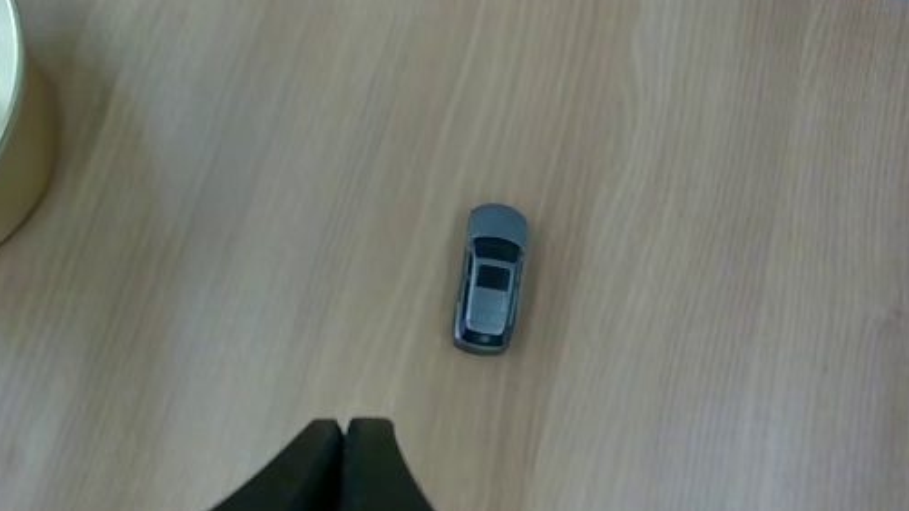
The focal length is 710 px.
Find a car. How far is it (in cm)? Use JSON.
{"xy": [494, 238], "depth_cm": 31.0}
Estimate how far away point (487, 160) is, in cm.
33.5
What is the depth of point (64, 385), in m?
0.315
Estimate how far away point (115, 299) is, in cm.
32.3
